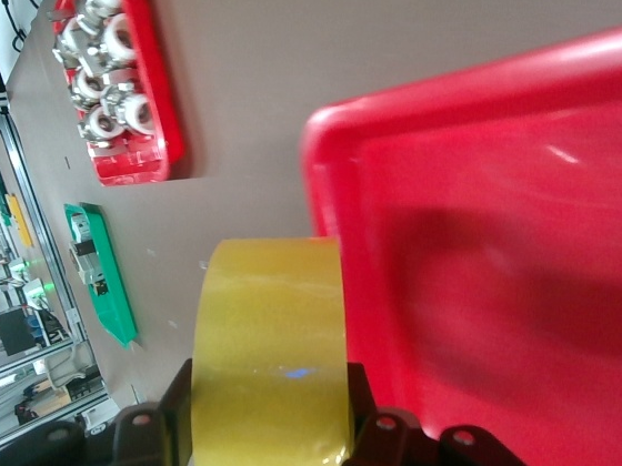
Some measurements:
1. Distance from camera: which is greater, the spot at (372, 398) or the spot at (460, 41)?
The spot at (460, 41) is farther.
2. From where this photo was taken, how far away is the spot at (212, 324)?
About 5.4 inches from the camera.
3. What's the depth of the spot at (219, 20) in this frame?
That's 13.8 inches.
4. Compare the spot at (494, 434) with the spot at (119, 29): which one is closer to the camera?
The spot at (494, 434) is the nearer one.
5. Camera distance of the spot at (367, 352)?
Around 11.8 inches.
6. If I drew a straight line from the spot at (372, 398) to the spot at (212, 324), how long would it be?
About 2.1 inches apart.
